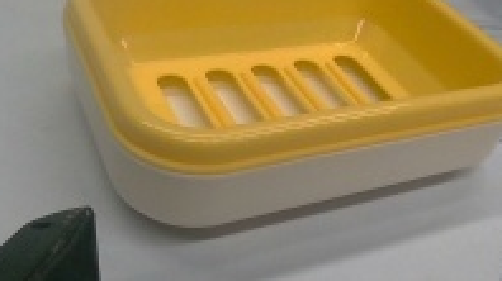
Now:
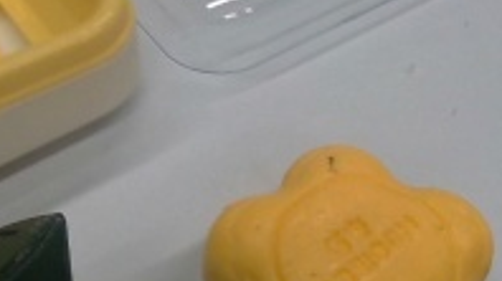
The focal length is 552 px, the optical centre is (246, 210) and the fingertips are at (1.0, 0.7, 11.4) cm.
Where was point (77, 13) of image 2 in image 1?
[453, 79]
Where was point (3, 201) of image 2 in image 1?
[373, 219]
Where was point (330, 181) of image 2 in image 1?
out of view
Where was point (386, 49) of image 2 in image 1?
out of view
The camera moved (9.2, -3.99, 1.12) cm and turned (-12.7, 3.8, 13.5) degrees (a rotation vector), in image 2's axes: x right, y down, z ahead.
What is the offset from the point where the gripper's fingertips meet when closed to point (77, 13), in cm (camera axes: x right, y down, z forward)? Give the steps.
Same point in image 1: (453, 79)
Lens distortion: small
Without the rotation = (453, 79) rotated by (12.7, -3.8, -13.5) degrees = (376, -100)
Disparity in x = 376 - 77 = 299 px
Pixels from centre = 376 - 246 = 130 px
Depth = (focal length × move right - pixels from centre × move ahead) / disparity = (552 × 9.2 - 130 × 1.12) / 299 = (5078.4 - 145.6) / 299 = 4932.8 / 299 = 16.5 cm
Right of the camera = (x - centre x) × depth / focal length = (77 - 246) × 16.5 / 552 = -5.1 cm
Down from the camera = (y - centre y) × depth / focal length = (13 - 210) × 16.5 / 552 = -5.9 cm
Offset = (right, down, depth) - fingertips = (-5.1, -5.9, 16.5) - (1.0, 0.7, 11.4) = (-6.1, -6.6, 5.1) cm
Between the fingers? no
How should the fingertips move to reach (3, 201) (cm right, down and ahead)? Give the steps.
Same point in image 1: (373, 219)
Lens distortion: small
Without the rotation = (373, 219) rotated by (12.7, -3.8, -13.5) degrees = (322, 70)
Disparity in x = 322 - 3 = 319 px
Pixels from centre = 322 - 246 = 76 px
Depth = (focal length × move right - pixels from centre × move ahead) / disparity = (552 × 9.2 - 76 × 1.12) / 319 = (5078.4 - 85.12) / 319 = 4993.28 / 319 = 15.7 cm
Right of the camera = (x - centre x) × depth / focal length = (3 - 246) × 15.7 / 552 = -6.9 cm
Down from the camera = (y - centre y) × depth / focal length = (201 - 210) × 15.7 / 552 = -0.3 cm
Offset = (right, down, depth) - fingertips = (-6.9, -0.3, 15.7) - (1.0, 0.7, 11.4) = (-7.9, -1.0, 4.3) cm
Between the fingers? no
